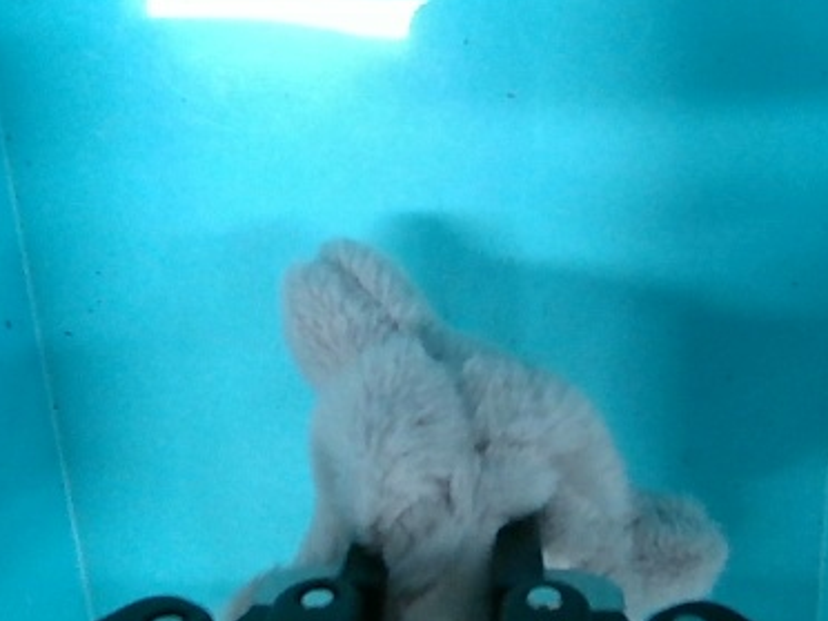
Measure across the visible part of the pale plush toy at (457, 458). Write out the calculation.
True span ≈ 5.8 cm
Edges: (293, 570), (569, 383)
Span in pixels = √((569 - 293)² + (570 - 383)²) = 333 px
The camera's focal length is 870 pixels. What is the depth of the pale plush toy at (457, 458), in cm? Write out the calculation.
Distance from the camera = focal length × true span / span in pixels = 870 × 5.8 / 333 = 15.2 cm
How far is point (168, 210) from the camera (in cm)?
22.7
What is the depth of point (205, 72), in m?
0.217
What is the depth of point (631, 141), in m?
0.217
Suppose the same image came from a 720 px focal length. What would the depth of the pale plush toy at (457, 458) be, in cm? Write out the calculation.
Distance from the camera = focal length × true span / span in pixels = 720 × 5.8 / 333 = 12.5 cm
